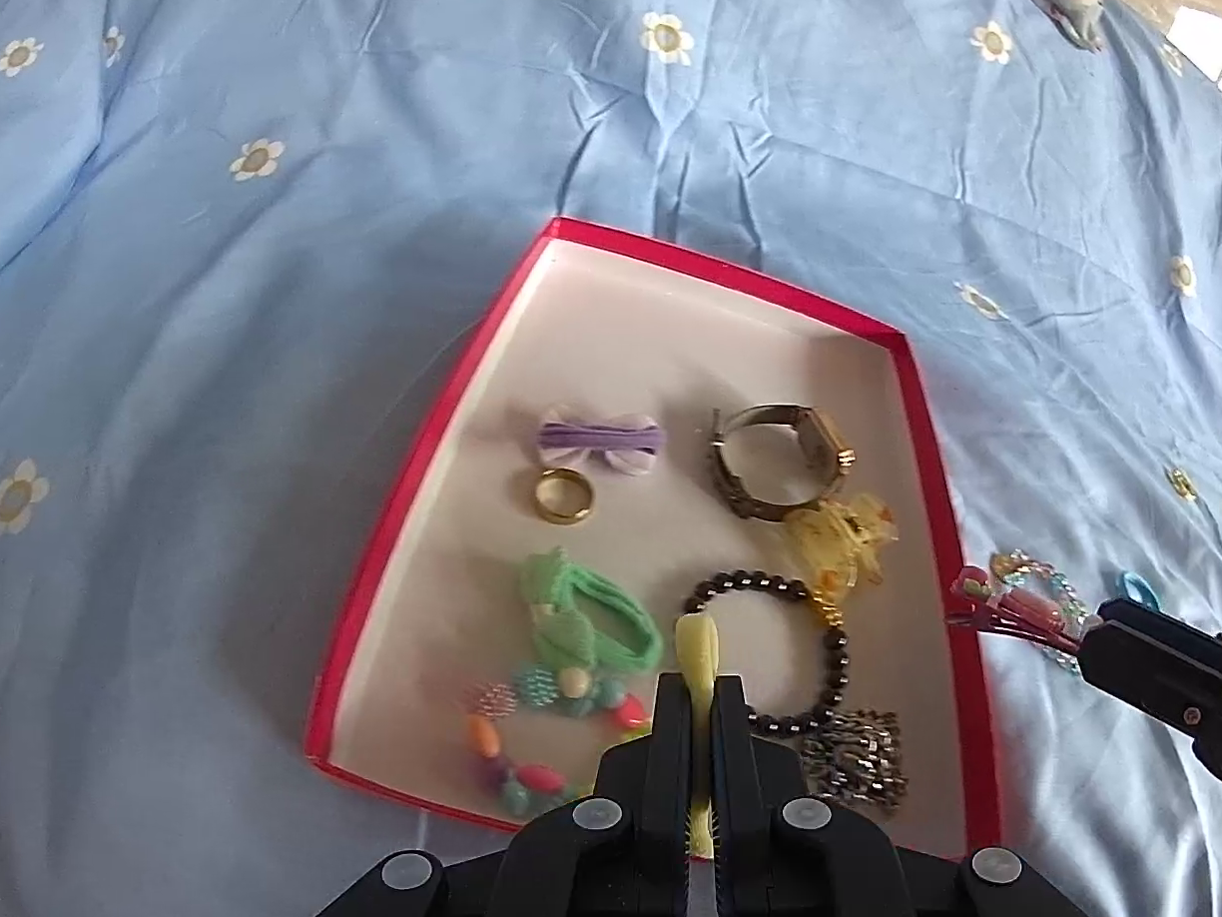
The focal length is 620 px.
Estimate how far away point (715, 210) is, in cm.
40.4
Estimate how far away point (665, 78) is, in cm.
36.4
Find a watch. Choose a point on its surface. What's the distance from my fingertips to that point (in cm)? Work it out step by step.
Where the fingertips would meet: pixel (694, 699), depth ≈ 13.1 cm
Watch: pixel (826, 456), depth ≈ 26.3 cm
Forward = object depth − fingertip depth = 26.3 − 13.1 = 13.2 cm
Right of the fingertips ≈ 5.7 cm
Down from the fingertips ≈ -7.1 cm
Distance = √(forward² + right² + down²) = √(13.2² + 5.7² + (-7.1)²) = 16.0 cm
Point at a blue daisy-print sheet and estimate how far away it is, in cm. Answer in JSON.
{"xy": [250, 140], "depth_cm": 30.8}
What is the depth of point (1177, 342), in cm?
49.8
